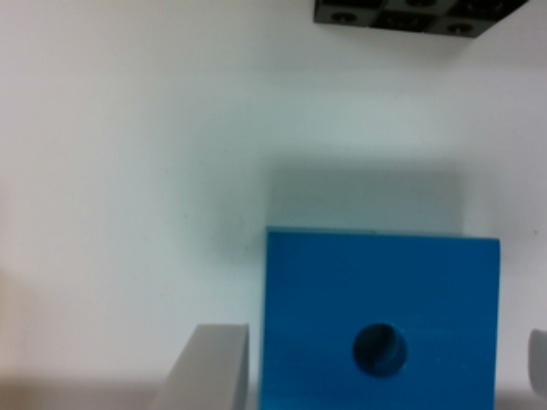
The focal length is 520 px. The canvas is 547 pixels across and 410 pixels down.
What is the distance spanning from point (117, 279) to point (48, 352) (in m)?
0.034

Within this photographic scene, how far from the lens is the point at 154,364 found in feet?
0.604

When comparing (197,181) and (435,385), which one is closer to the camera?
(435,385)

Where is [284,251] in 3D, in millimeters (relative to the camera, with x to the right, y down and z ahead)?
(3, 14, 155)

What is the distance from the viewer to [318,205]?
0.606ft

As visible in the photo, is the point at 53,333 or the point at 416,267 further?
the point at 53,333

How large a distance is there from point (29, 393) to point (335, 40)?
16.2 cm

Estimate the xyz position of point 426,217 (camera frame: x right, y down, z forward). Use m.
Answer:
(0.054, 0.005, 0.186)

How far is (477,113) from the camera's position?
0.186 metres

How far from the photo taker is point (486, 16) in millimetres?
163

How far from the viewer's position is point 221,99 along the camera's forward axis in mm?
183

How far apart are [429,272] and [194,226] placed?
8.0cm

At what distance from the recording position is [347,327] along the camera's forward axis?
0.511ft

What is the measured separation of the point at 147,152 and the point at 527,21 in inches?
5.54

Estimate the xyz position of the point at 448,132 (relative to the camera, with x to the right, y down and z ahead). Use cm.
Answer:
(6.1, -2.5, 18.6)

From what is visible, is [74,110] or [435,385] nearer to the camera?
[435,385]

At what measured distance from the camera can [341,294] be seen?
0.510ft

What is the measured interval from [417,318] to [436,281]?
12 millimetres

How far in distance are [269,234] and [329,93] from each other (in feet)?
0.195

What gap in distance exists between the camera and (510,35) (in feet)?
0.609

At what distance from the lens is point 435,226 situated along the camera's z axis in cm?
18.7
